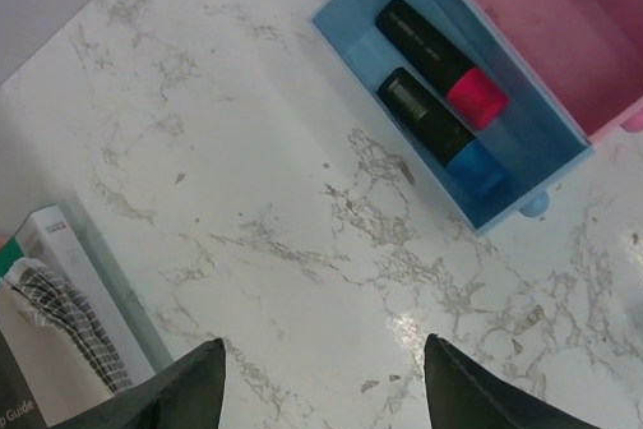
the blue-capped marker seen at 439,130 from gripper fingertips (cm):
23.5
forward gap from the jaw tips along the gripper's axis to the pink bin seen at 602,41 (cm):
24.0
the pink-capped marker seen at 443,67 left/right from fingers (cm; count left as positive):
-7.7
distance from fingertips to the setup guide booklet seen at 28,347 (cm):
36.1
the pink bin seen at 602,41 lateral offset from the fingertips (cm; positive means left):
-17.7
the pink-capped marker seen at 443,67 distance from viewpoint (cm):
32.8
